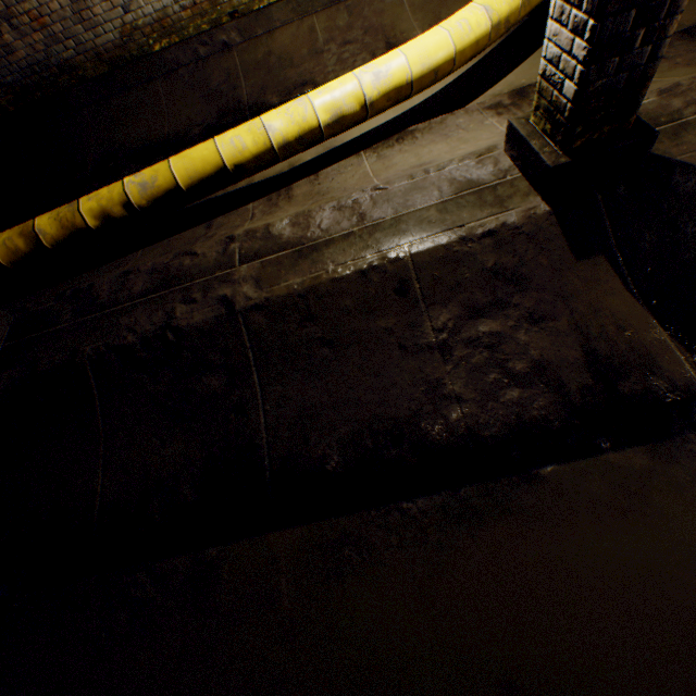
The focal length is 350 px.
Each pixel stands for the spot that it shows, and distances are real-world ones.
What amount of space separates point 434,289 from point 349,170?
6.35 feet

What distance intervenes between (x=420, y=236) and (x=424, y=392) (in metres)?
1.07

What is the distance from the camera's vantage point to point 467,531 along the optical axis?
6.30 feet

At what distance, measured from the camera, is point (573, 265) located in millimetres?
2232

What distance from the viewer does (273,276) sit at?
258cm

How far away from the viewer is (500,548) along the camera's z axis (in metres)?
1.84

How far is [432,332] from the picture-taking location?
2.31m

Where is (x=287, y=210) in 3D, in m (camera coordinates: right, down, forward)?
(-0.56, -1.28, 3.25)

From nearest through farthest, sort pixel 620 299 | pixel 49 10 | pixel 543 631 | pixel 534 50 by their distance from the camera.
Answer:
pixel 543 631 < pixel 620 299 < pixel 534 50 < pixel 49 10

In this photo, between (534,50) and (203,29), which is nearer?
(534,50)

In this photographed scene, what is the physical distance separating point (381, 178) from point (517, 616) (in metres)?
3.21

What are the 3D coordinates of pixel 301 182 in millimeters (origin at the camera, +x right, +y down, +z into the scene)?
(-485, -1742, 3654)

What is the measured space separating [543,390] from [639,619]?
1.10 metres

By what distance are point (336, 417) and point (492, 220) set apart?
1.67 metres

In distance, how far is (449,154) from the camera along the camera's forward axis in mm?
3064

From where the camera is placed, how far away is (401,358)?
7.59 ft

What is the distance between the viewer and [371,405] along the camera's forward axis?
7.38 feet

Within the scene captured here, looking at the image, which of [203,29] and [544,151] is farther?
[203,29]

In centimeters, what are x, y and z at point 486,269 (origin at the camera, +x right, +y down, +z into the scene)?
(92, -52, 231)

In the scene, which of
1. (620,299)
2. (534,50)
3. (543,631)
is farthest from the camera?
(534,50)

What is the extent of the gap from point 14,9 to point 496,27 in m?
6.10

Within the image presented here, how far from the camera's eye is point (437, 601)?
1.80 meters
